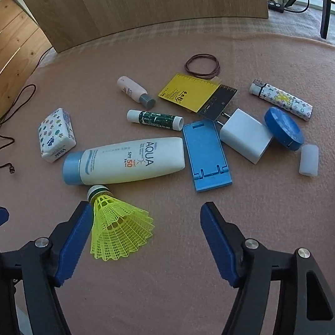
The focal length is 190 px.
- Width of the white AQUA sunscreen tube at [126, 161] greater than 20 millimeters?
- yes
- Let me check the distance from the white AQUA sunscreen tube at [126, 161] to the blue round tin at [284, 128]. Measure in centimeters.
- around 15.6 centimeters
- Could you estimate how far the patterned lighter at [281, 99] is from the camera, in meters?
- around 0.172 meters
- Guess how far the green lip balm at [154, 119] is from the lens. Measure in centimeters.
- around 21.7 centimeters
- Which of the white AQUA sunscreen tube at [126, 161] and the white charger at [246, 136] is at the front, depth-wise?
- the white charger
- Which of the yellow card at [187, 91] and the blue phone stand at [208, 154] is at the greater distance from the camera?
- the yellow card
